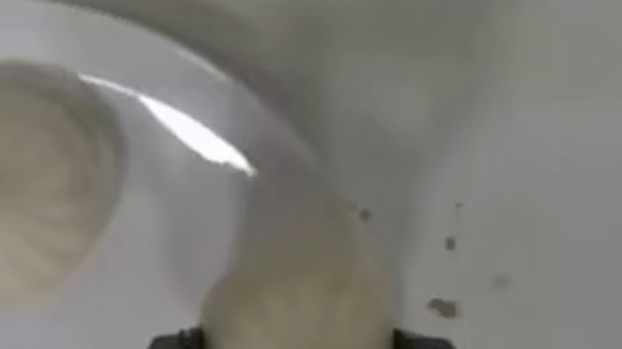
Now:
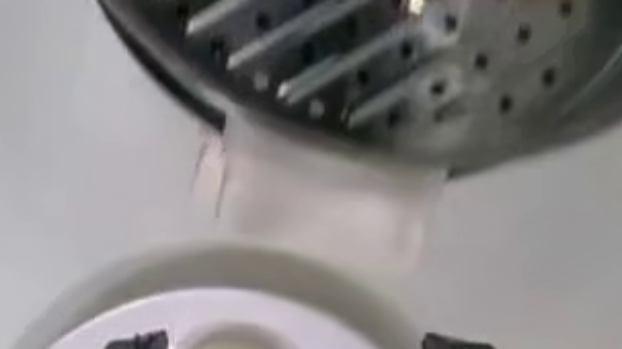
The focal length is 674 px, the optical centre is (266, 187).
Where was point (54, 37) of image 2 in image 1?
out of view
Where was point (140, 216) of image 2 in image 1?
out of view
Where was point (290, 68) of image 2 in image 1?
out of view
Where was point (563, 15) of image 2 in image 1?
out of view
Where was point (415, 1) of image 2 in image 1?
out of view
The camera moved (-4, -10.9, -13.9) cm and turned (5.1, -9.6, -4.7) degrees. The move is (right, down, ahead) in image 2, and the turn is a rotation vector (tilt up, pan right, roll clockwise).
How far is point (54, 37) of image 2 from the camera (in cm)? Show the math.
Match in image 1: out of view, so can't triangulate
Estimated depth ≈ 44.5 cm
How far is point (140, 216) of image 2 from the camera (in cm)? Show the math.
Match in image 1: out of view, so can't triangulate
Estimated depth ≈ 43.9 cm
